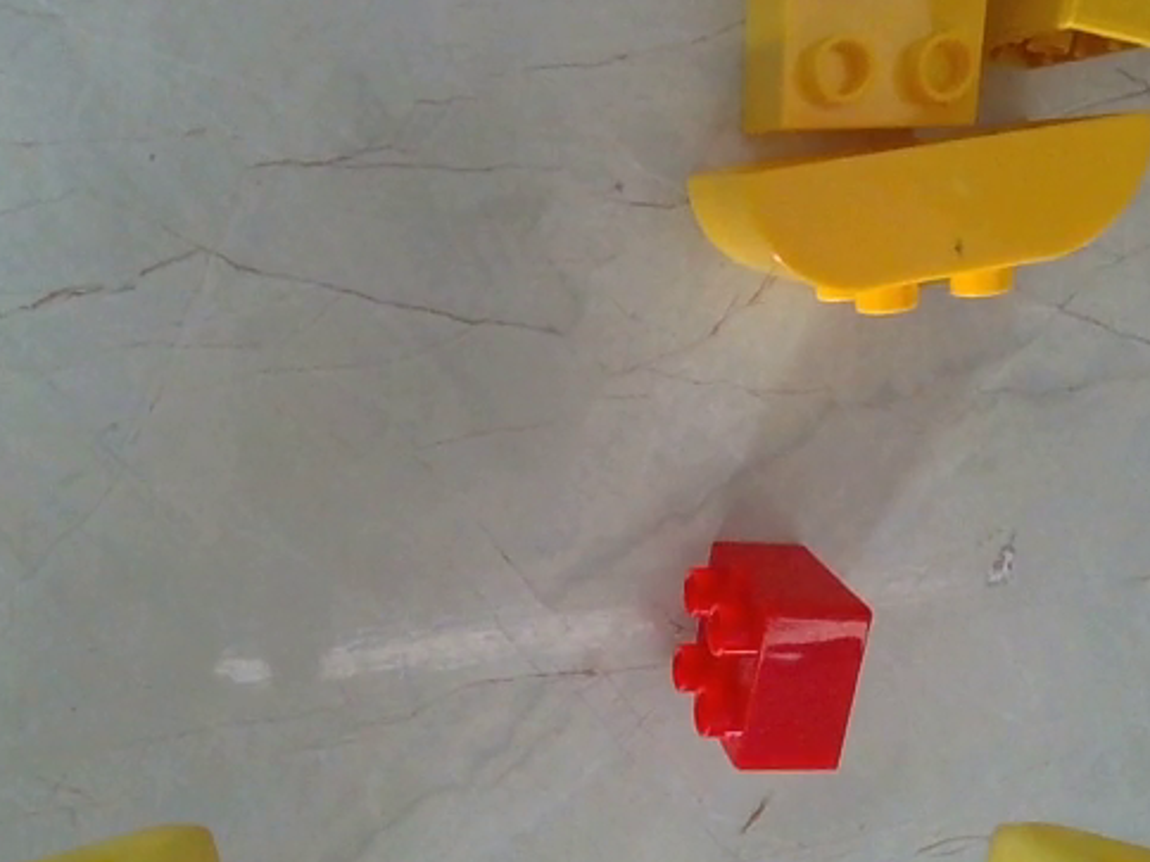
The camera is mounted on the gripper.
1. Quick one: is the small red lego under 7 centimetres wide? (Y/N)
Y
